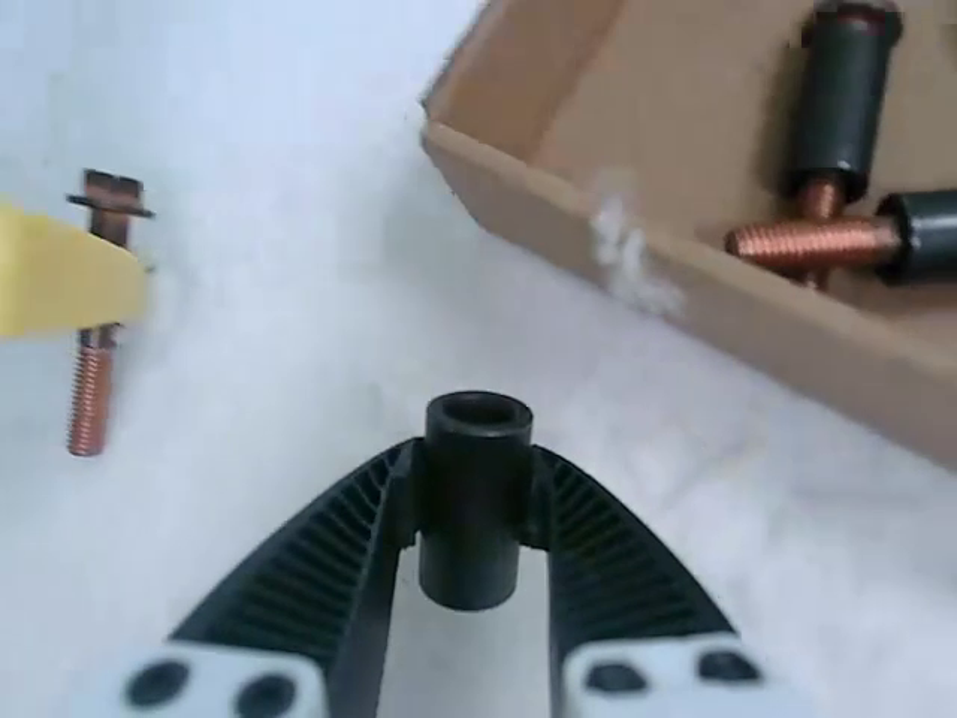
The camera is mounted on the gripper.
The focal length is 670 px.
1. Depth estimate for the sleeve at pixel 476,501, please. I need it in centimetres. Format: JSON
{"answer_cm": 12}
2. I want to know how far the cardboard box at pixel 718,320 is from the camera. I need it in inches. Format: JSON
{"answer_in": 5}
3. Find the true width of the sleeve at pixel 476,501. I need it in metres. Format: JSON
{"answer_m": 0.02}
